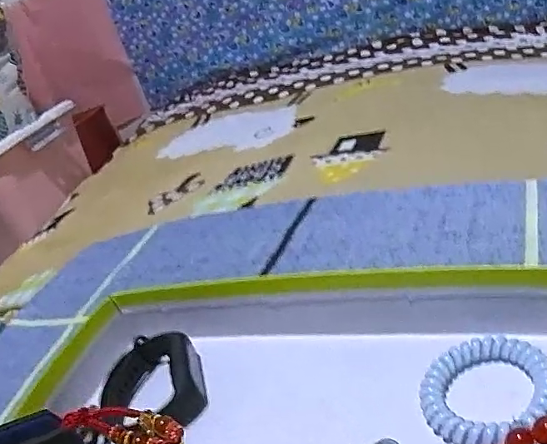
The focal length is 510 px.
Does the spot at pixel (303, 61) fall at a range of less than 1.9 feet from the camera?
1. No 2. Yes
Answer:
1.
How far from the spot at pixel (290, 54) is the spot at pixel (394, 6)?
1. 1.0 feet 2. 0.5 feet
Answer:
1.
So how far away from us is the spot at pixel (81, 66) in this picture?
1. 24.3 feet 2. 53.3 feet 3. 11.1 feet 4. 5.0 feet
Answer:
4.
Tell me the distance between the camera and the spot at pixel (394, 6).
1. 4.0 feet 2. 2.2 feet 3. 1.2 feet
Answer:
1.
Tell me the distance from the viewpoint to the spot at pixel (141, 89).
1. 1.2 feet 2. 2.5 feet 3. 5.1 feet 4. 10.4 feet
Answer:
3.
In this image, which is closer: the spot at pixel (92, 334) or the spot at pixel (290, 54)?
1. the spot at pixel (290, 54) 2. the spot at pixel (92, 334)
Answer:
2.
